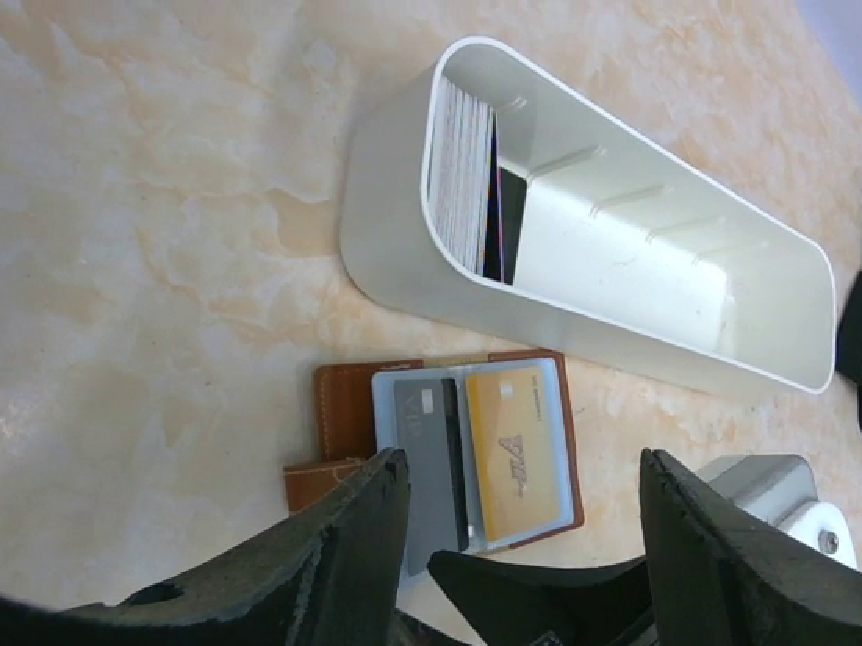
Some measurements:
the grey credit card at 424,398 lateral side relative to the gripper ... left
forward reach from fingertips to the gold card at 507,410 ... 133 mm
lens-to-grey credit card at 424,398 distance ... 312 mm
